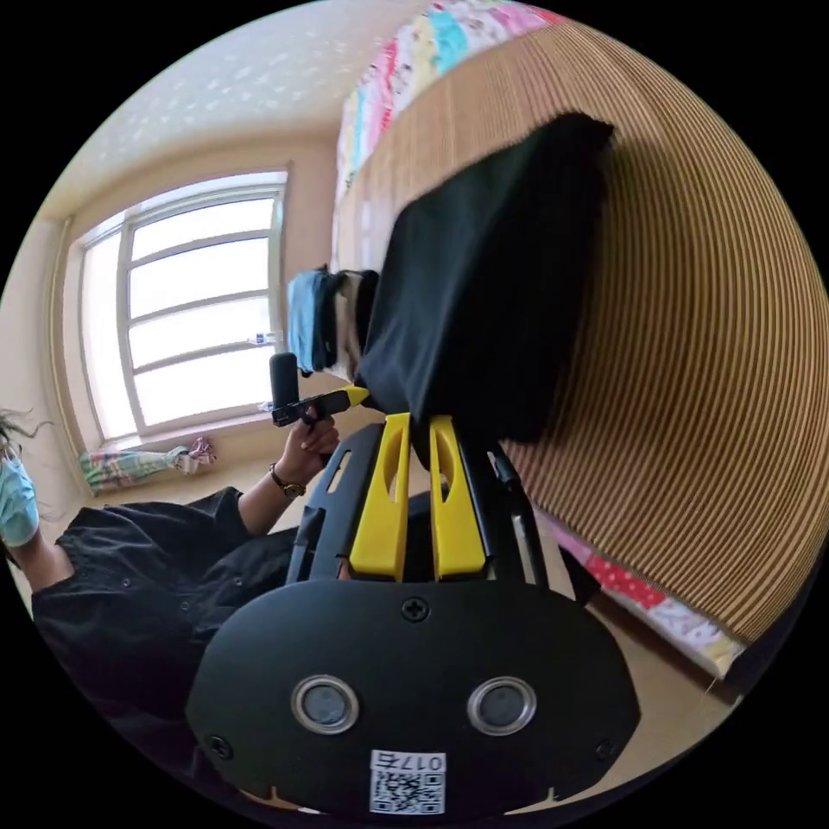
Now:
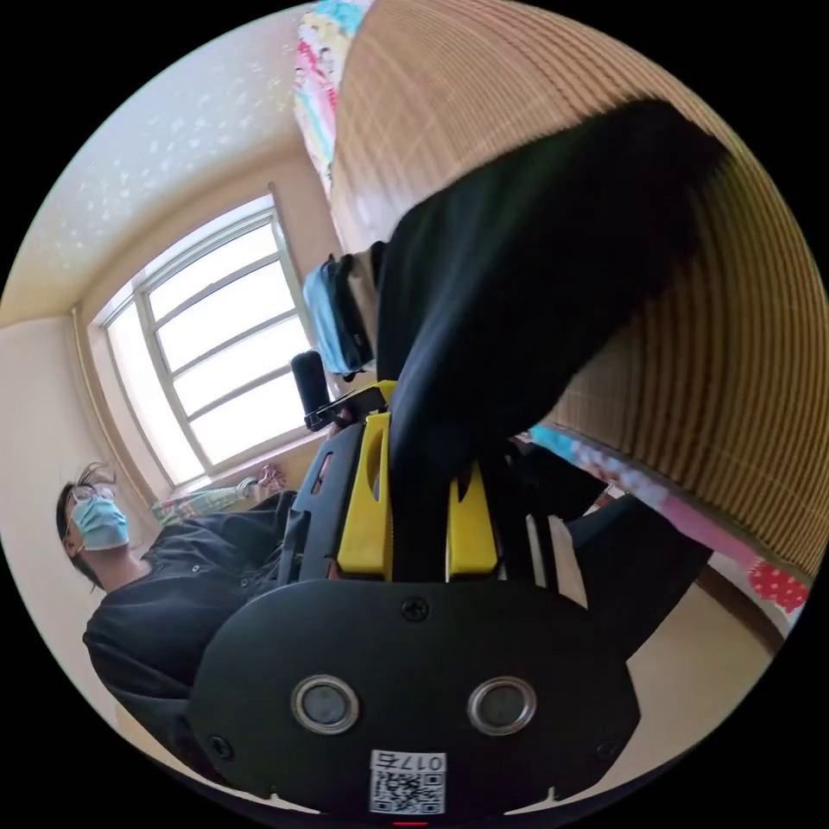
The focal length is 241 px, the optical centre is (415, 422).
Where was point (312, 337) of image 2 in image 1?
[278, 325]
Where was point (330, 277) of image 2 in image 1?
[321, 287]
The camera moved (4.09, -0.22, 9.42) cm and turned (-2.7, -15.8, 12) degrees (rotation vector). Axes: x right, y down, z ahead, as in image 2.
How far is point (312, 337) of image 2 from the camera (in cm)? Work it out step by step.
Same point in image 1: (278, 325)
Lens distortion: too large to triangulate
Estimated depth ≈ 149.0 cm
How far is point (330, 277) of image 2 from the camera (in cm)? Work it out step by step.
Same point in image 1: (321, 287)
Lens distortion: too large to triangulate
Estimated depth ≈ 47.6 cm
